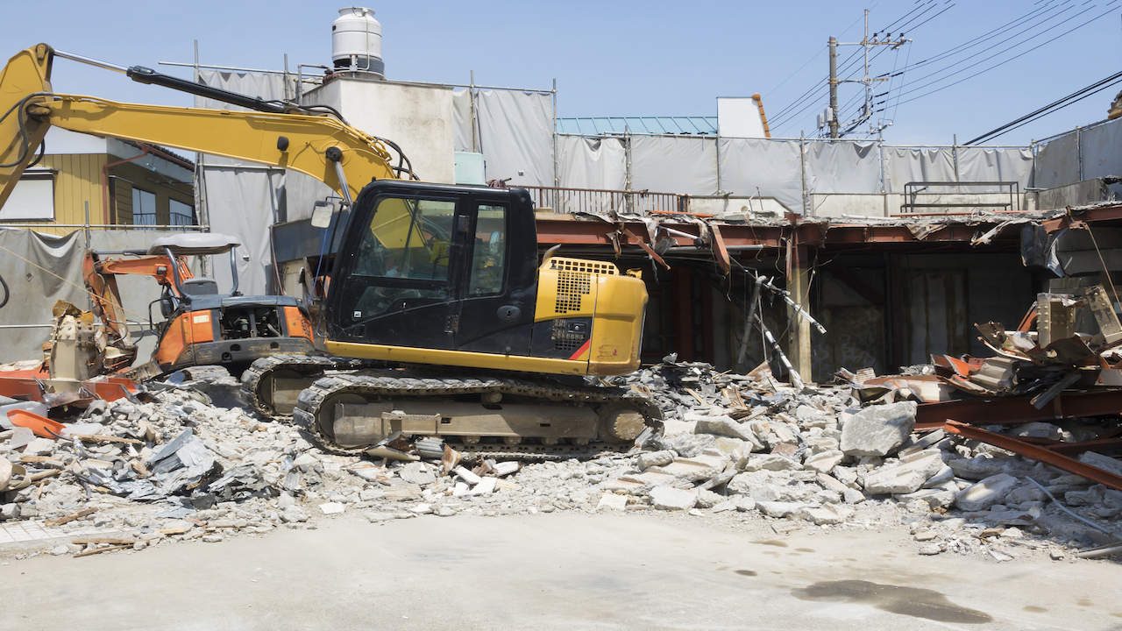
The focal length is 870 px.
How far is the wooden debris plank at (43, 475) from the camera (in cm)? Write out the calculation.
Edge pixels: (31, 480), (61, 470)
Actual size ≈ 24.8 cm
Size in the image = √((61 - 31)² + (480 - 470)²) = 32 px
Distance = focal length · actual size / size in the image = 870 · 24.8 / 32 = 674.2 cm
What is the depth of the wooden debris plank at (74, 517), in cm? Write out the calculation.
Edge pixels: (45, 525), (98, 508)
Actual size ≈ 39.1 cm
Size in the image = √((98 - 45)² + (525 - 508)²) = 56 px
Distance = focal length · actual size / size in the image = 870 · 39.1 / 56 = 607.4 cm
